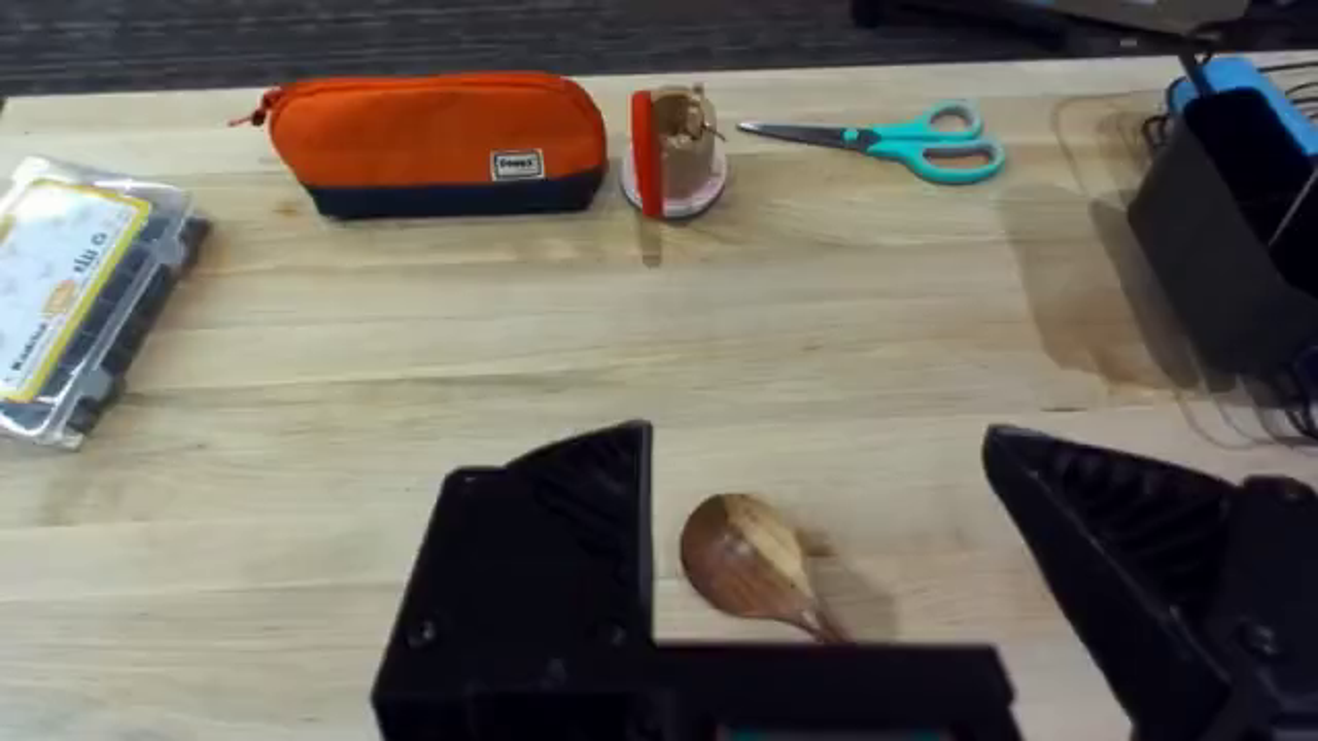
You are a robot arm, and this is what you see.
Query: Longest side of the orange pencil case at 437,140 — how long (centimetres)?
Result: Estimated 23.2 cm.
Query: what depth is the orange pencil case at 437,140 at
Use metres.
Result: 0.517 m.
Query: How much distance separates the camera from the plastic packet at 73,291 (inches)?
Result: It's about 19.8 in away.
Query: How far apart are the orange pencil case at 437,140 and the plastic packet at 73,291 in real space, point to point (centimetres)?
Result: Close to 26.2 cm.
